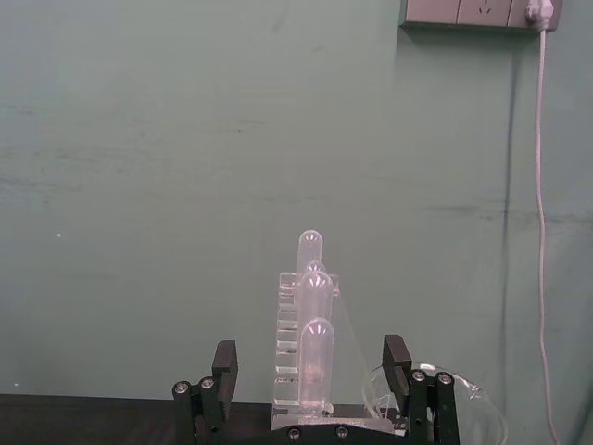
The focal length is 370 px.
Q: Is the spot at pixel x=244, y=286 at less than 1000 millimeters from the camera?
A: yes
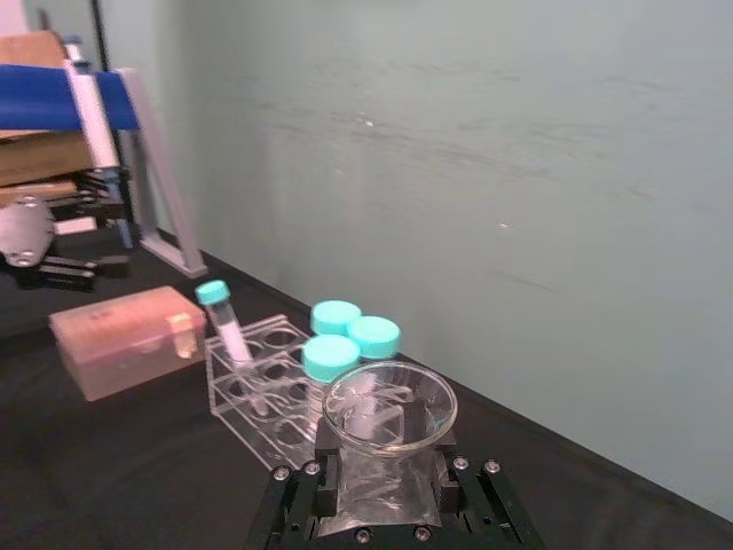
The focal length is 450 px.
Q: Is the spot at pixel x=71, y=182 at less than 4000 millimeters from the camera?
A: yes
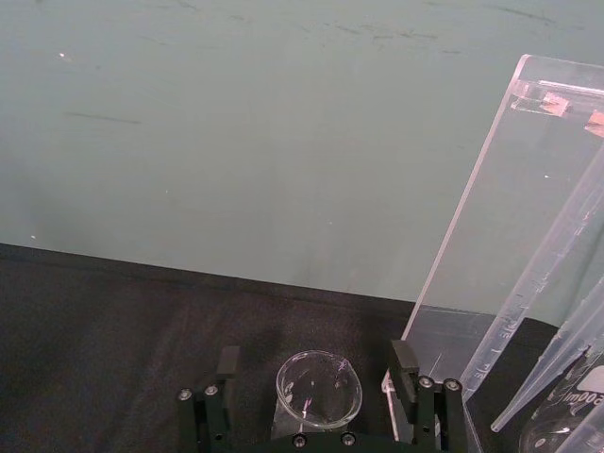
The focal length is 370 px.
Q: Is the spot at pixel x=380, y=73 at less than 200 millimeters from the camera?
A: no
